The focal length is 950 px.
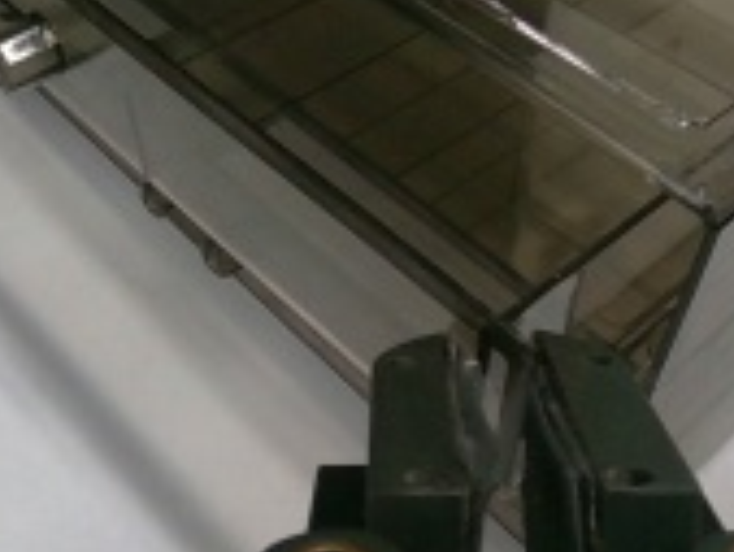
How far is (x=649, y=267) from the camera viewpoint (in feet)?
0.319

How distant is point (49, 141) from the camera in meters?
0.273

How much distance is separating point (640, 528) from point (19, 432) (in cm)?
17.0

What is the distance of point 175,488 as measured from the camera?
199mm

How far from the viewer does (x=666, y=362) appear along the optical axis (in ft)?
0.347

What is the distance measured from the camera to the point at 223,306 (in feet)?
0.760

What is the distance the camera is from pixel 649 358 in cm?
10.9

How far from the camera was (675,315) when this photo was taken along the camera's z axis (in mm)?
98

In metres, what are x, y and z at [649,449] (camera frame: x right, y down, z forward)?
(0.024, 0.015, 0.078)

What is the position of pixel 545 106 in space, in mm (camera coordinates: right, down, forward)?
(19, -18, 104)

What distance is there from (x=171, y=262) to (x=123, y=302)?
0.016 meters

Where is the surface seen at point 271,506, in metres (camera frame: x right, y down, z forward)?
(-0.020, 0.048, 0.195)

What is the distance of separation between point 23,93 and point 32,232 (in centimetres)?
5.8

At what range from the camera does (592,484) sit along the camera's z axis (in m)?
0.075

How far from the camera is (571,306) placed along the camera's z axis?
3.98 inches
